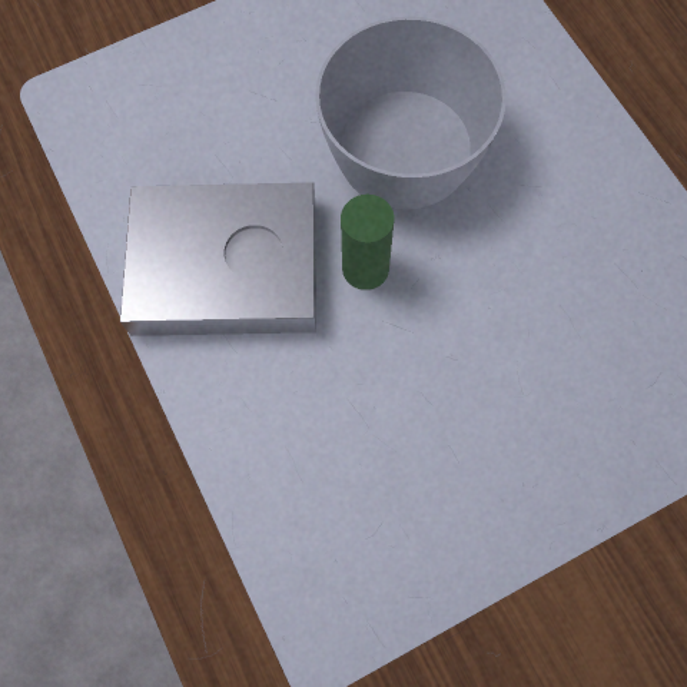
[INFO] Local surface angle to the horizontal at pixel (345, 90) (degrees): 77 degrees
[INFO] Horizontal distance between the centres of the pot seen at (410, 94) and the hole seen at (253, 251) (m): 0.124 metres
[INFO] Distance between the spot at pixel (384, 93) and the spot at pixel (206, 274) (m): 0.174 metres
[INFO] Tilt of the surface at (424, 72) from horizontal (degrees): 77 degrees
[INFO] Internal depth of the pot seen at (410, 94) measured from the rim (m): 0.055 metres
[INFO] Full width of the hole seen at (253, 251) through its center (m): 0.034 metres
